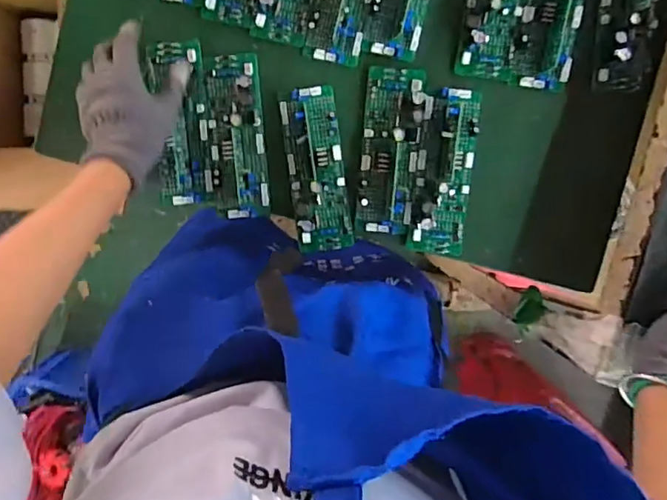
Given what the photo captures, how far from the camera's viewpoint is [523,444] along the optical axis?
286 mm

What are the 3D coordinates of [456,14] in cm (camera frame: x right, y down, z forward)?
(13.2, -25.7, 55.9)

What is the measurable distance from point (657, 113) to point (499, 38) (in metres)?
0.174

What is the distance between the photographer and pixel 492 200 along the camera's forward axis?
60.4 cm

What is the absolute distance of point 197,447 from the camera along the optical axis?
241 mm

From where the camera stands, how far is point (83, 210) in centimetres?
38.9

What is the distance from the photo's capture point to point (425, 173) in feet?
1.922

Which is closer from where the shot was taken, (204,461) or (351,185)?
(204,461)

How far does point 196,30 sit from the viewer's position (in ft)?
1.778

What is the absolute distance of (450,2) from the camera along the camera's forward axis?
556 millimetres

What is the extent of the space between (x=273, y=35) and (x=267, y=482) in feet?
1.508

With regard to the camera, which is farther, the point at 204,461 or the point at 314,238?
the point at 314,238

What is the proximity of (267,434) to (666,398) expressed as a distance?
1.307 feet

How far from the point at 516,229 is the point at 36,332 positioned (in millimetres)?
489

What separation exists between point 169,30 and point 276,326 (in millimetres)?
355

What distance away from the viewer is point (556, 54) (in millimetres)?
555

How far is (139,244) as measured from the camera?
1.253 metres

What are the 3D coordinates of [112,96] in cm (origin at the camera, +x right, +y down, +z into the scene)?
(-19.4, -13.4, 43.0)

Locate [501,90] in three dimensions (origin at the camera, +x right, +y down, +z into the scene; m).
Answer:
(0.179, -0.175, 0.576)

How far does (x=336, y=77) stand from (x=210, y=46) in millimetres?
143

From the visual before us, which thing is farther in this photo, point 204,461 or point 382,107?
point 382,107
